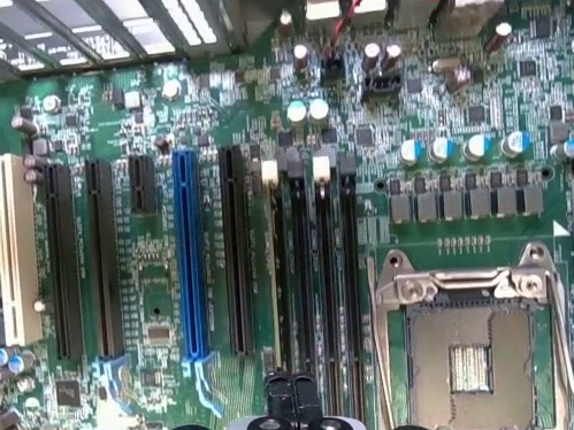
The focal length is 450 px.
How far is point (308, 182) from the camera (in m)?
0.194
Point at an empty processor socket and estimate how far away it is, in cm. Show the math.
Position in the image: (467, 366)
Opposite edges: (412, 374), (532, 370)
Apparent size = √((532 − 412)² + (374 − 370)²) = 120 px
Actual size ≈ 4.8 cm
Depth = focal length × actual size ÷ apparent size = 450 × 4.8 ÷ 120 = 18.0 cm
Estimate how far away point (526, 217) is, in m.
0.184
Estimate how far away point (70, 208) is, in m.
0.208
